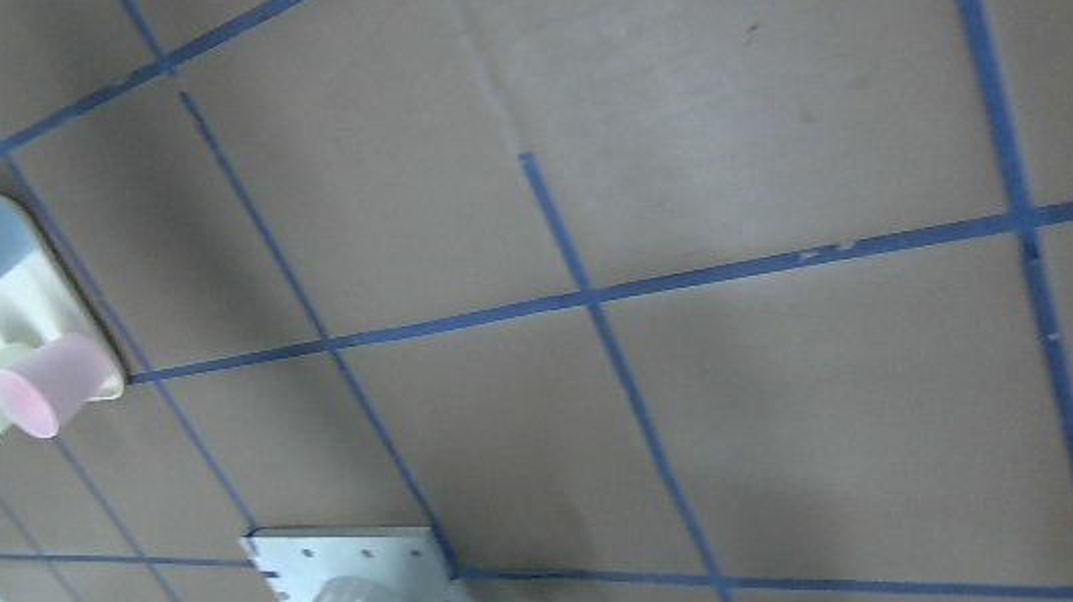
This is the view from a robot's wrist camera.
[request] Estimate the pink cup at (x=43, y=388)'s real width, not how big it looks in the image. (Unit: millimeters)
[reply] roughly 68 mm
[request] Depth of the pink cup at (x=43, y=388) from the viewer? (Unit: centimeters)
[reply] roughly 84.2 cm
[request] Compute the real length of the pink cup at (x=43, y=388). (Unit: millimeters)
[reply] roughly 103 mm
